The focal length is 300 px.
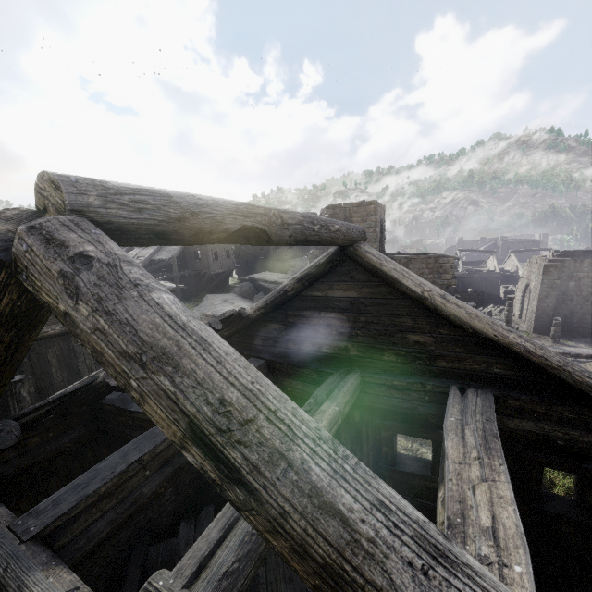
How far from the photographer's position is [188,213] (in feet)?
7.58

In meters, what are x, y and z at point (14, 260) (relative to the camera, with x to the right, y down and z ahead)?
(-1.41, -0.18, 1.49)

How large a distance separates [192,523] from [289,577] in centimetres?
263

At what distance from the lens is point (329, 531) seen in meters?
0.94

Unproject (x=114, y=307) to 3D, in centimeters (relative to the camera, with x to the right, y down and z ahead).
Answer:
(-78, 5, 127)

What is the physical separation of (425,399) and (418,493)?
2.40 meters

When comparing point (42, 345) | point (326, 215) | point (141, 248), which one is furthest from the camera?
point (141, 248)

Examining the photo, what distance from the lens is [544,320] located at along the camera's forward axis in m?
27.2

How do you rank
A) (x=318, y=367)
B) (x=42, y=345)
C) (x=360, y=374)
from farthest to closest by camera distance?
(x=42, y=345)
(x=318, y=367)
(x=360, y=374)

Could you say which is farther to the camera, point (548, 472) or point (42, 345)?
point (548, 472)

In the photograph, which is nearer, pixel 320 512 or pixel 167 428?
pixel 320 512

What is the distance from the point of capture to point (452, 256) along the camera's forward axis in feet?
75.8

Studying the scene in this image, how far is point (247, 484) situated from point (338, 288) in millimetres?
5018

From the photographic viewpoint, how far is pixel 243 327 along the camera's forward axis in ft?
22.9

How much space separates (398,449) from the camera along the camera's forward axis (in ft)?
37.5

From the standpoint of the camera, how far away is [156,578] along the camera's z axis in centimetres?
250

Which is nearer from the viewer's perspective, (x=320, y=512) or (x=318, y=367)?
(x=320, y=512)

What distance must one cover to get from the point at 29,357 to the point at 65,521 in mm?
8711

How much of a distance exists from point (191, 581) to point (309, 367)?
4012mm

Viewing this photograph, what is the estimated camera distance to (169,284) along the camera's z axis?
18141 mm

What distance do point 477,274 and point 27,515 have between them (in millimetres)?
49121

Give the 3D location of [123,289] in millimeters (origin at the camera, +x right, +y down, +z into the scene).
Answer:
(-777, -31, 1333)

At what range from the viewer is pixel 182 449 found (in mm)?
1187
